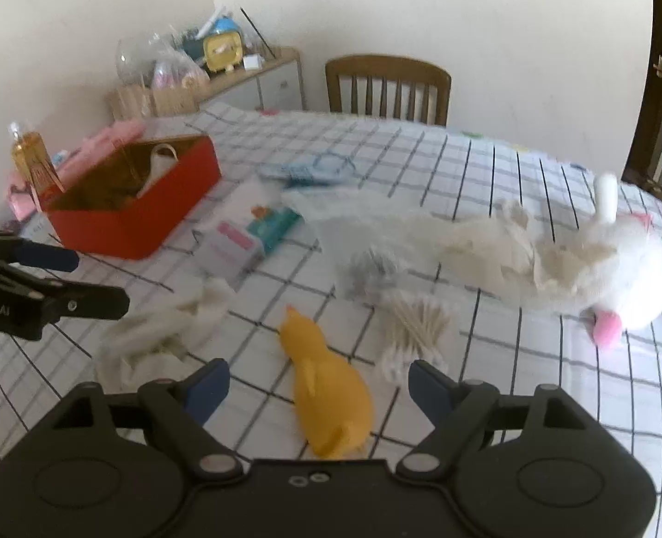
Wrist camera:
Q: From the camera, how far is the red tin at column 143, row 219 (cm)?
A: 31.2 cm
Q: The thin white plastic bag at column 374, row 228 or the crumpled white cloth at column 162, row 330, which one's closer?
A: The crumpled white cloth
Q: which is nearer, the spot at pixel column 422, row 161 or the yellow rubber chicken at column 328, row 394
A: The yellow rubber chicken at column 328, row 394
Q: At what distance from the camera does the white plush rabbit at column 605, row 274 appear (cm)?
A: 19.8 cm
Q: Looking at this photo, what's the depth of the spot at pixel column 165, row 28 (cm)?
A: 75.8 cm
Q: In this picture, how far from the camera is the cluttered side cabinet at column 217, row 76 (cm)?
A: 94.0 cm
